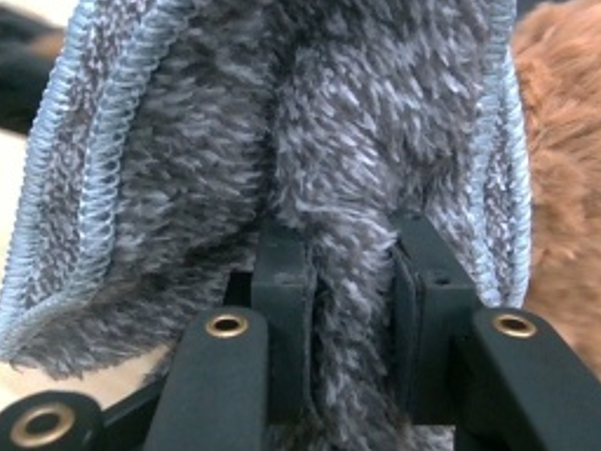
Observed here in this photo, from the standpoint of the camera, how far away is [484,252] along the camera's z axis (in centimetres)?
10.0

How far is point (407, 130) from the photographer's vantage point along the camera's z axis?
8.6 centimetres

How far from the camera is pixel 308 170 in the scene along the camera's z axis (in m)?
0.086

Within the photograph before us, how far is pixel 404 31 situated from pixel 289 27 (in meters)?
0.019

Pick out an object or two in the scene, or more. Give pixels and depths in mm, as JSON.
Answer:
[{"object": "cloth", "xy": [271, 106], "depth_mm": 86}]

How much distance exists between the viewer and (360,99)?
0.084 meters

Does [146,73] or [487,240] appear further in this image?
[487,240]

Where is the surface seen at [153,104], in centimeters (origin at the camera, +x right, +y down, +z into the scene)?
(-2.3, -1.9, 8.0)

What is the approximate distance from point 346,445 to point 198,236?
4.3cm

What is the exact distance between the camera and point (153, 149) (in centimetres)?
8.4

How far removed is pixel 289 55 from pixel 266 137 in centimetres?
1.4

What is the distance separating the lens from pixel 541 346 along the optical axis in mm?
66

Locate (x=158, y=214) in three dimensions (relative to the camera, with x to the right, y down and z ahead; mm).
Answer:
(-25, -2, 88)

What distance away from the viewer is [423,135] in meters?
0.087

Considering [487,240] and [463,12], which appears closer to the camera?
[463,12]

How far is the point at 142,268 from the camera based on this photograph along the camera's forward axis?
0.091 m

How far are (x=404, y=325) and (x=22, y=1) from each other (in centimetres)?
34.6
